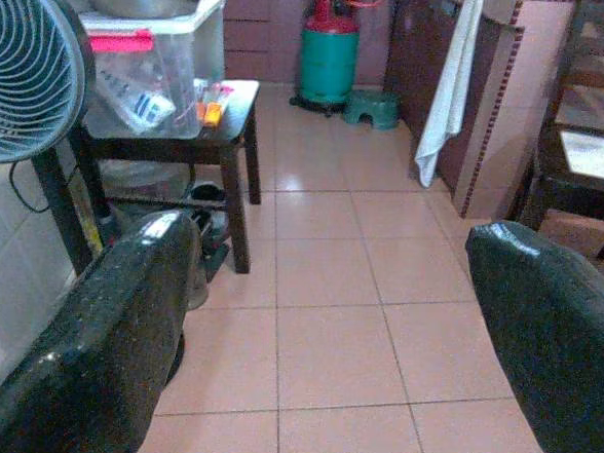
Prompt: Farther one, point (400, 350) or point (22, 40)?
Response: point (400, 350)

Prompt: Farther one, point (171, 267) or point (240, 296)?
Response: point (240, 296)

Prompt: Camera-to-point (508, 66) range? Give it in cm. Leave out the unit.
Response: 108.6

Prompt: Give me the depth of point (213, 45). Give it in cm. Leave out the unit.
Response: 99.4

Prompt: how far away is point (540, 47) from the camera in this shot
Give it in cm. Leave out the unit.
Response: 105.3

